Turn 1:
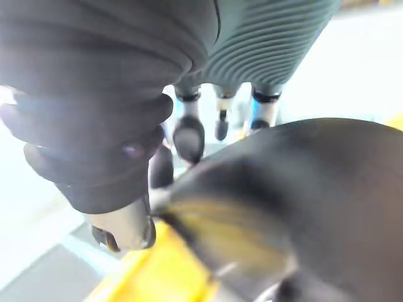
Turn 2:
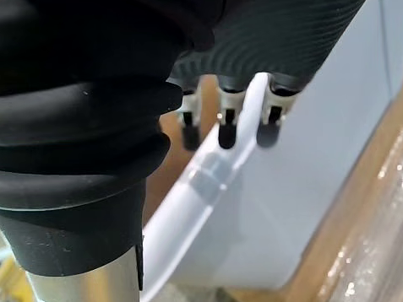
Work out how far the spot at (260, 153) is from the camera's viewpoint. 24.0 centimeters from the camera.
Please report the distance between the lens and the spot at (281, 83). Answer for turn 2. 11.5 centimeters or so.
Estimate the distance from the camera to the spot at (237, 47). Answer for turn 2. Somewhere near 8.6 centimeters.
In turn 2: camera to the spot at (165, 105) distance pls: About 6.5 centimeters.
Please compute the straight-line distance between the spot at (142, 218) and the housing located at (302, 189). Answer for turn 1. About 8.1 centimeters apart.
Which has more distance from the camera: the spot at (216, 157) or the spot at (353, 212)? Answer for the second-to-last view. The spot at (216, 157), I'd say.
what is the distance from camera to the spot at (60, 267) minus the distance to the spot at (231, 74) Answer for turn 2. Roughly -3.4 centimeters.
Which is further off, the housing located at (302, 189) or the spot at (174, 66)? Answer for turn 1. The housing located at (302, 189), I'd say.
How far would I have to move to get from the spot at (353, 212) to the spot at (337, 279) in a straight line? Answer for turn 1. Estimated: 3.0 centimeters.
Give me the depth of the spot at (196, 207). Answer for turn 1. 11.1 centimeters.
